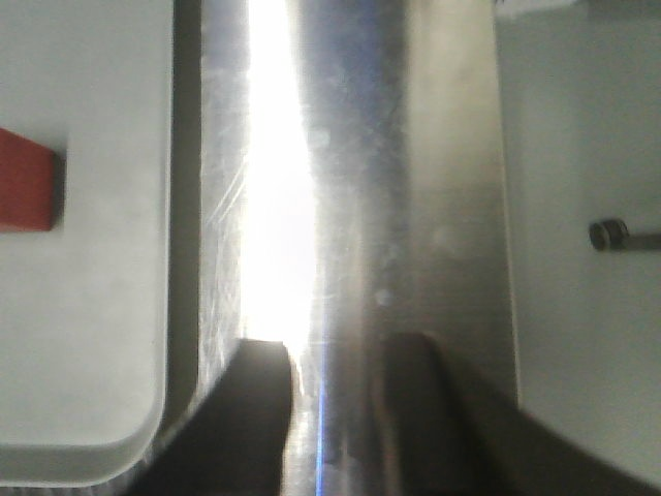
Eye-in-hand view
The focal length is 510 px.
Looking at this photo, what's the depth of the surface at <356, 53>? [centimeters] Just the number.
23.5

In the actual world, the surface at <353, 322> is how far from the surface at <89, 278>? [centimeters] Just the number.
11.4

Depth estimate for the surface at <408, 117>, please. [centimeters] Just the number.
23.1

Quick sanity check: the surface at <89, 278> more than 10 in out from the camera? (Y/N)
N.

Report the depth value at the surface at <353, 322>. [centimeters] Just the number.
22.5

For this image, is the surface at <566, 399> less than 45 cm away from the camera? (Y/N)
N.

